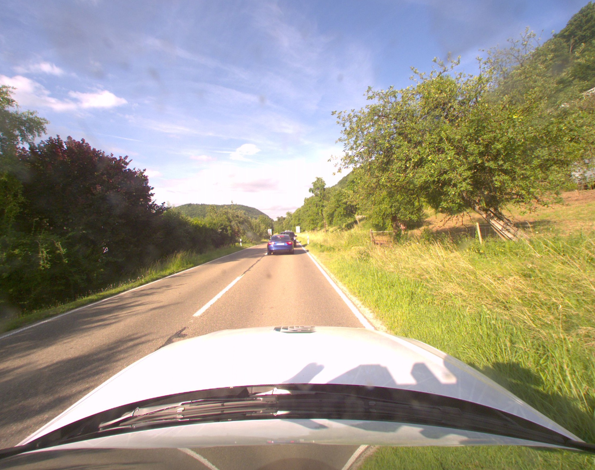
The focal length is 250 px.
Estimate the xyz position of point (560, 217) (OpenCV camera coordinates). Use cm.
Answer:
(1397, -91, 1378)

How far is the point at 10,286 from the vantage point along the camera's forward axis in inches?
324

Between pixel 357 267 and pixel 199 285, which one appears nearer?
pixel 199 285

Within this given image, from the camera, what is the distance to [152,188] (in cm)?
1351

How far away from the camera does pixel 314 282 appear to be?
7520 mm

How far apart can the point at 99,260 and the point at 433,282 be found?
43.3 ft

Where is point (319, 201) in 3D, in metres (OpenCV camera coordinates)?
(3.71, -5.67, 42.58)

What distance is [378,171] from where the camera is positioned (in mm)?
8535

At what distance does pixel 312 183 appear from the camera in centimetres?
4300

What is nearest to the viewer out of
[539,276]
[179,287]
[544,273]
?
[544,273]

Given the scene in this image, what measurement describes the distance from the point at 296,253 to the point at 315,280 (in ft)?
32.8

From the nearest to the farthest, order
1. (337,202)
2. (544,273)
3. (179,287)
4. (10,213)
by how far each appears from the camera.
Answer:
(544,273) < (179,287) < (10,213) < (337,202)

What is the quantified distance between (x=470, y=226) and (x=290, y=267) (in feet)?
48.7

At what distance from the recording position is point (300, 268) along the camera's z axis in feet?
34.7

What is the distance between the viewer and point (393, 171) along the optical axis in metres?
7.41

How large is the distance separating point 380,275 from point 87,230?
1264cm

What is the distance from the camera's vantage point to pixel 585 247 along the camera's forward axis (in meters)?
5.35

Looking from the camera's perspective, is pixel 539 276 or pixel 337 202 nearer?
pixel 539 276

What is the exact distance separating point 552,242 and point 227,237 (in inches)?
1158

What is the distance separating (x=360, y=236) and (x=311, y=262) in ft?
22.2

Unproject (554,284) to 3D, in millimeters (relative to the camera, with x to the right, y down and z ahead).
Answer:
(3889, 737, 3945)

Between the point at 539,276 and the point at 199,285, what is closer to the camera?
the point at 539,276

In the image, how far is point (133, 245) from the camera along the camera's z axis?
13.5m
